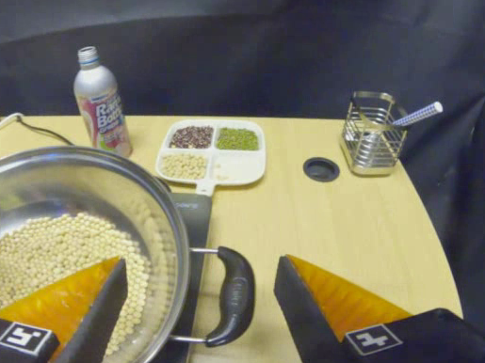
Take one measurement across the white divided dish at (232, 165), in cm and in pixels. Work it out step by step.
Real size ≈ 16.0 cm
Opposite edges: (157, 157), (266, 157)
Size in pixels = 266 - 157 = 109 px
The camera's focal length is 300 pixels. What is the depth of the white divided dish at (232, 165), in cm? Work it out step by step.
Depth = focal length · real size / size in pixels = 300 · 16.0 / 109 = 44.0 cm
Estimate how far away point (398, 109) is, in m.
0.348
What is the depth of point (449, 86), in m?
0.492
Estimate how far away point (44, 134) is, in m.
0.571
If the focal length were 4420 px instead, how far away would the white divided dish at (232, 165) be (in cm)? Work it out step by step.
Depth = focal length · real size / size in pixels = 4420 · 16.0 / 109 = 648.8 cm
